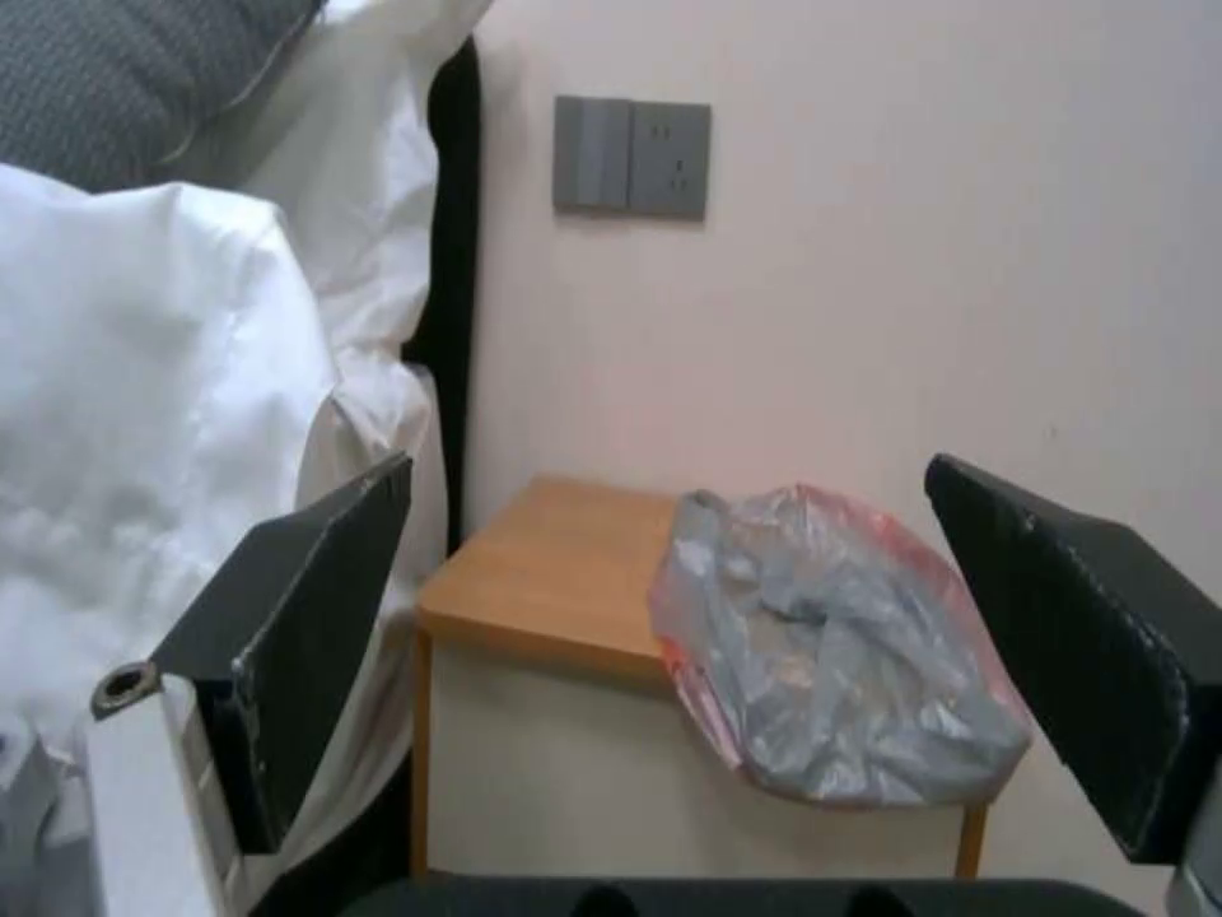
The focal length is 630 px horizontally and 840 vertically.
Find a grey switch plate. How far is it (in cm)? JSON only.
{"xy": [668, 167], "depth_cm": 68.7}
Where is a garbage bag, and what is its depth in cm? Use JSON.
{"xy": [834, 664], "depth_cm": 38.2}
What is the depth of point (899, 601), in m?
0.417
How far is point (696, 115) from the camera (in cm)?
67.6
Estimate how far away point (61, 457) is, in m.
0.164
